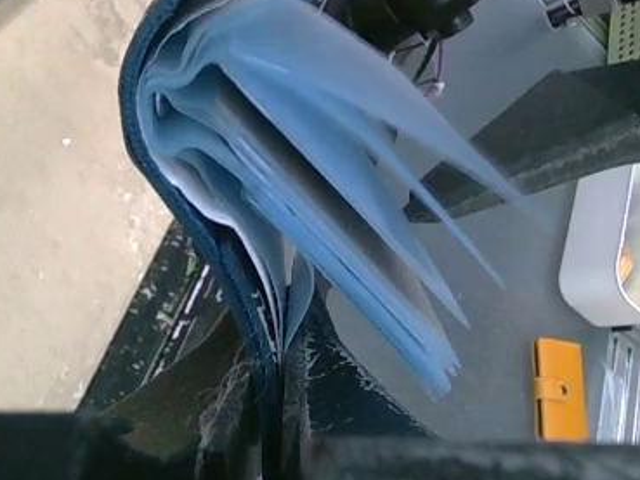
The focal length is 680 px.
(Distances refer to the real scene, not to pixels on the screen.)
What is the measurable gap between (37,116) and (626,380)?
0.730 m

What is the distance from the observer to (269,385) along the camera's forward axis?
0.102m

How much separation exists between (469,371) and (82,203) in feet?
1.315

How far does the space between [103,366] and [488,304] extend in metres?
0.402

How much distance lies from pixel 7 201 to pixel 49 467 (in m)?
0.467

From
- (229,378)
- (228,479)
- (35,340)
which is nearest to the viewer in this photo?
(228,479)

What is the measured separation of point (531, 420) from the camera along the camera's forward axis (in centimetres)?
71.5

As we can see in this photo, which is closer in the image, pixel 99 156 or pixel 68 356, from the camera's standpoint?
pixel 68 356

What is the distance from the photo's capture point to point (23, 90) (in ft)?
1.546

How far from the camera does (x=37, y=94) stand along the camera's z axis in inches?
18.78

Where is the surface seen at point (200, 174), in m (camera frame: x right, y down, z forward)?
(-0.016, -0.009, 0.089)

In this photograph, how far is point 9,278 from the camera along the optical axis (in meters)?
0.447

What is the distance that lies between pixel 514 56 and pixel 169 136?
2.685 ft

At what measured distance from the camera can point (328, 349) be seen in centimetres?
10.6

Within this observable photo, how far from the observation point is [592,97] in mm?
148

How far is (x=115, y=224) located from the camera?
0.496m

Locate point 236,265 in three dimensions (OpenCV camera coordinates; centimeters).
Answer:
(-1.2, 0.3, 9.5)

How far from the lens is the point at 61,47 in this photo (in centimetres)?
49.3

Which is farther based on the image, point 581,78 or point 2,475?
point 581,78

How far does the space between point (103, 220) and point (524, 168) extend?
1.331 feet

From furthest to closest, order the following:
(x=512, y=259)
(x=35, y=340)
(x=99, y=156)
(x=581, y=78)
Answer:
(x=512, y=259) → (x=99, y=156) → (x=35, y=340) → (x=581, y=78)

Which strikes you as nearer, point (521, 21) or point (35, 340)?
point (35, 340)

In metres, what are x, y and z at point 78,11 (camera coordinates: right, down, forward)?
(-0.186, -0.176, 0.506)
